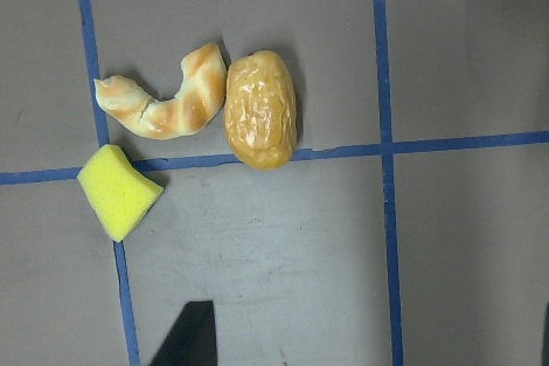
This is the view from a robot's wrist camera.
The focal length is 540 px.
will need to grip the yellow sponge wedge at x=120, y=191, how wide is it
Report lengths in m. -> That'd be about 0.061 m.
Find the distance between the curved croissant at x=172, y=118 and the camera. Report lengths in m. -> Roughly 0.420 m.
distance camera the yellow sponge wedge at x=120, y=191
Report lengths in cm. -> Somewhere near 43.0 cm.
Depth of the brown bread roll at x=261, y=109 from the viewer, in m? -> 0.396 m.
